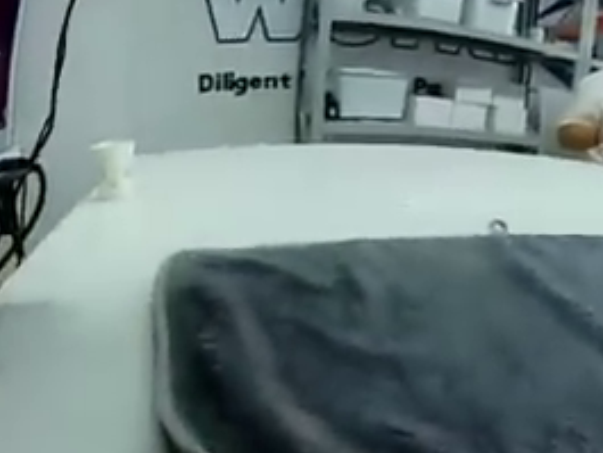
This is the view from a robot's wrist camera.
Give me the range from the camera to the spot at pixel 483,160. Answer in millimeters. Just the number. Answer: 1102
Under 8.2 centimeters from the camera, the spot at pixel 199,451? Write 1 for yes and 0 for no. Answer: 0
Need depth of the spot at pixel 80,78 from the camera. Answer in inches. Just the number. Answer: 105.2
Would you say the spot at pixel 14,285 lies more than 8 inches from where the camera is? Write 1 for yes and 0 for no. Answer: 1
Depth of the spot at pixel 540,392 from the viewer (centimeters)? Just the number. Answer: 23.2
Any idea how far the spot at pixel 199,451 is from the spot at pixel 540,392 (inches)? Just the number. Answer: 7.3
